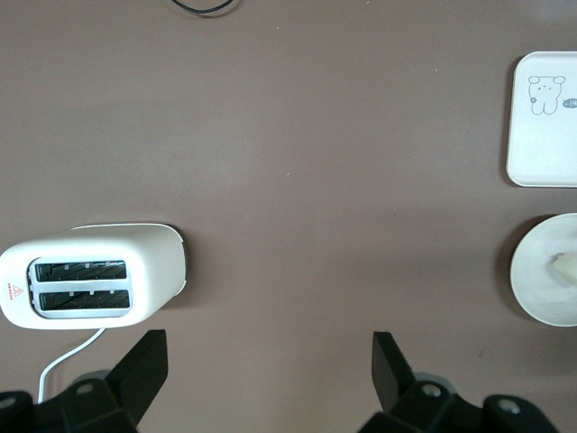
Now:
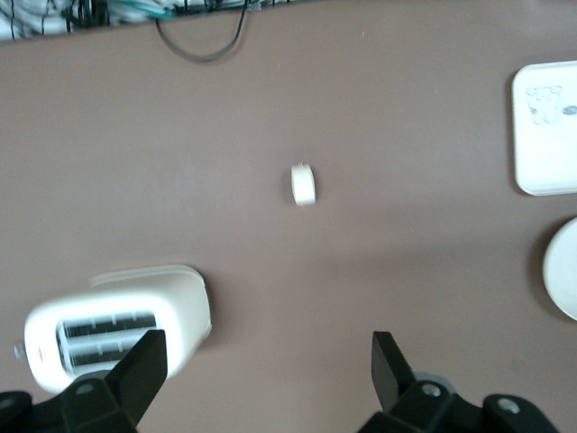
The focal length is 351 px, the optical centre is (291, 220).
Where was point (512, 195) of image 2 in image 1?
[500, 184]
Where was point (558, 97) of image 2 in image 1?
[560, 89]
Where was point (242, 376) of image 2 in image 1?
[213, 337]
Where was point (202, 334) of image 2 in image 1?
[174, 290]
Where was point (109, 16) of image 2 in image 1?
out of view
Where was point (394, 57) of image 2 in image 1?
[397, 30]
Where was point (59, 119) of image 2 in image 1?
[49, 61]
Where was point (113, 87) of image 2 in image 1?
[106, 34]
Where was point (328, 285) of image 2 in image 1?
[306, 256]
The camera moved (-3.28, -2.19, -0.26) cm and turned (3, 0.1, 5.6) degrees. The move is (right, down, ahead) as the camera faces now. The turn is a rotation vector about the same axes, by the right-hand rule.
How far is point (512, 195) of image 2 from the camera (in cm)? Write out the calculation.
Match in image 1: (500, 184)
Lens distortion: small
Without the rotation = (500, 184) rotated by (-3, -0.1, -5.6) degrees = (494, 182)
Disparity in x = 494 - 512 = -18 px
Pixels from centre = 494 - 291 = 203 px
Depth = (focal length * move right - pixels from centre * move ahead) / disparity = (351 * (-3.28) - 203 * (-0.26)) / (-18) = (-1151.28 - (-52.78)) / (-18) = -1098.5 / (-18) = 61.0 cm
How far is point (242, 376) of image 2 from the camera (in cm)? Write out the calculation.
Match in image 1: (213, 337)
Lens distortion: small
Without the rotation = (213, 337) rotated by (-3, -0.1, -5.6) degrees = (224, 365)
Disparity in x = 224 - 242 = -18 px
Pixels from centre = 224 - 291 = -67 px
Depth = (focal length * move right - pixels from centre * move ahead) / disparity = (351 * (-3.28) - (-67) * (-0.26)) / (-18) = (-1151.28 - 17.42) / (-18) = -1168.7 / (-18) = 64.9 cm
